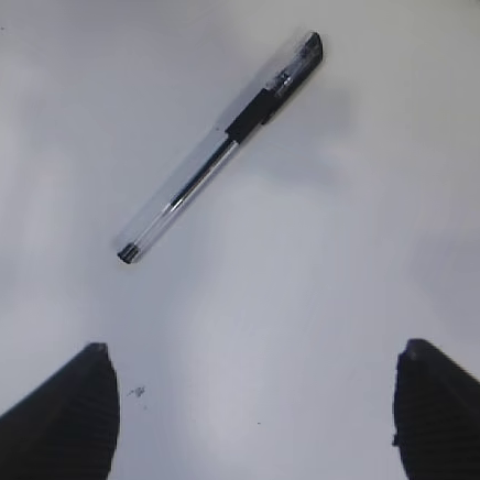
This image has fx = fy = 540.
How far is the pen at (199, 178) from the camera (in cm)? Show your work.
Physical span ≈ 14.8 cm
Edge pixels: (127, 262), (321, 40)
Span in the image = √((321 − 127)² + (262 − 40)²) = 295 px
Distance from the camera = focal length × physical span / span in the image = 540 × 14.8 / 295 = 27.1 cm
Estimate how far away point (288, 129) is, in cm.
28.0
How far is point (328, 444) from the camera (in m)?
0.292
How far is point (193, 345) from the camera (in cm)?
28.1
